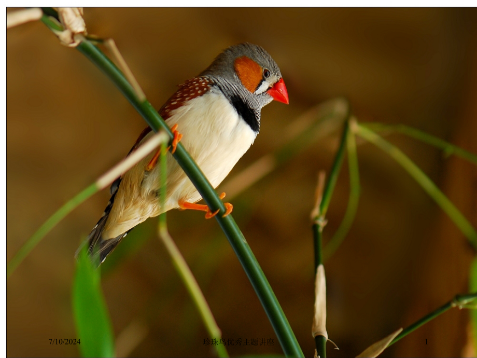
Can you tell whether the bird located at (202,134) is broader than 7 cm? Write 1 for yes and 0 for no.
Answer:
0
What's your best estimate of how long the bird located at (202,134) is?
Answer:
It comes to about 9.8 cm.
